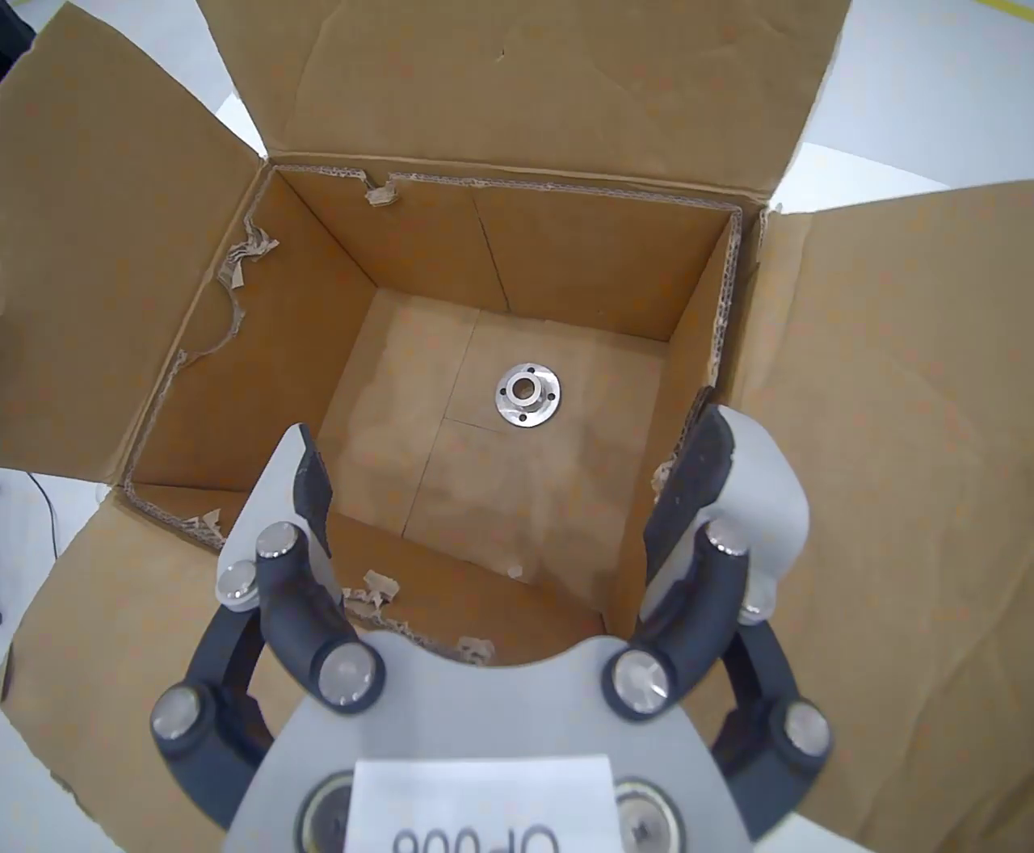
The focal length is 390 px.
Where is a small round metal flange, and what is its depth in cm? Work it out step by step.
Pixel: (528, 394)
Edge pixels: (495, 395), (561, 395)
Apparent size = 561 − 495 = 66 px
Physical size ≈ 5.6 cm
Distance from the camera = focal length × physical size / apparent size = 390 × 5.6 / 66 = 33.1 cm
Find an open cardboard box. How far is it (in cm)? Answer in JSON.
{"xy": [517, 81], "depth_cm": 16.6}
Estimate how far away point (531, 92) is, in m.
0.168
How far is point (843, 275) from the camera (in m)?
0.148
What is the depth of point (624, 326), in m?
0.316
